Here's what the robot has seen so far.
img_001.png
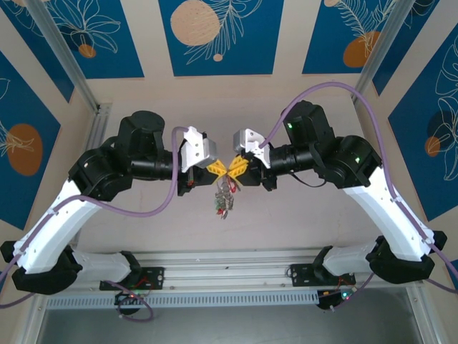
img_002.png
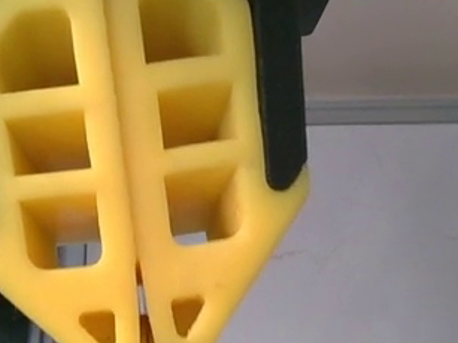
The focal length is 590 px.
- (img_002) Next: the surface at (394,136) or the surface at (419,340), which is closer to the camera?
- the surface at (419,340)
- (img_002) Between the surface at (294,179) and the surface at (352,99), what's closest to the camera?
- the surface at (294,179)
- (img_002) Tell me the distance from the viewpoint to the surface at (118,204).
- 7.7 cm
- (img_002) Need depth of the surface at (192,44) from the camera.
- 8.6 cm
